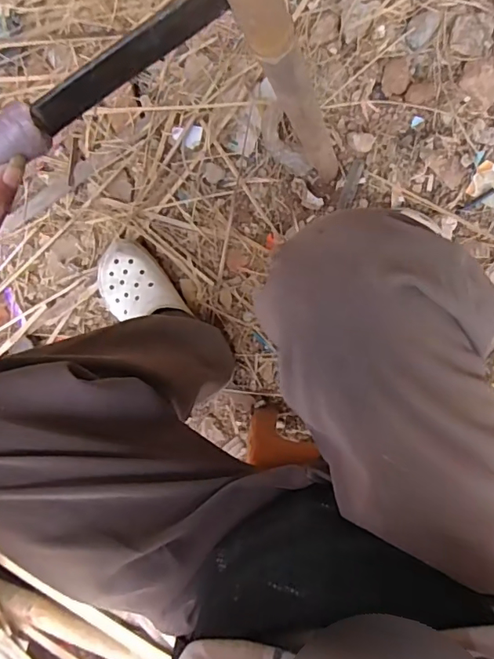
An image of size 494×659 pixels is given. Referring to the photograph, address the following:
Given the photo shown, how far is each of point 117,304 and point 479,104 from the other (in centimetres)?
62.2

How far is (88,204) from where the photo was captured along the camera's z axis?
80.6 centimetres

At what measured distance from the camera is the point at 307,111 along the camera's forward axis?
487mm

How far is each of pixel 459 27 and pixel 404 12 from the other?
0.083 metres

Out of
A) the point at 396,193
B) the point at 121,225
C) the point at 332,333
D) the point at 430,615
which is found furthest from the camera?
the point at 121,225

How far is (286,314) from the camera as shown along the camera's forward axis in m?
0.283

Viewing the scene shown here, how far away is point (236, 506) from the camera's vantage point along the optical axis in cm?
46.1

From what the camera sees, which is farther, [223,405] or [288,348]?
[223,405]

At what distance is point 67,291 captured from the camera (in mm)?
822

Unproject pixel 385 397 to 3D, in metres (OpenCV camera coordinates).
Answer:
(0.079, 0.037, 0.280)

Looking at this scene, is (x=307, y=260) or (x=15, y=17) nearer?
(x=307, y=260)

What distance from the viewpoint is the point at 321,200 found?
76.8cm

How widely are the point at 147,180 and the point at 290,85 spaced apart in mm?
440

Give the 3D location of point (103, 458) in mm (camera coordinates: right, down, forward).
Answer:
(-130, 115, 460)

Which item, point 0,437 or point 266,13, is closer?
point 266,13

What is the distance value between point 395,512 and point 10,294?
734 millimetres

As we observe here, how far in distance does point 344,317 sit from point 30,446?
29.8 centimetres

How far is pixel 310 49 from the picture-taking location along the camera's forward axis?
0.719 m

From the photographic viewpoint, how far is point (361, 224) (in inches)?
11.11

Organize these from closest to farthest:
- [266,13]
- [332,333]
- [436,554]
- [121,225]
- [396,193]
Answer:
[332,333], [266,13], [436,554], [396,193], [121,225]

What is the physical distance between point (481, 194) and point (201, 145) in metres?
0.442

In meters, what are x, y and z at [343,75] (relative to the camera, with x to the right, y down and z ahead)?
(0.148, -0.392, 0.718)

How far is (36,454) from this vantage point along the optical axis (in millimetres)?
425
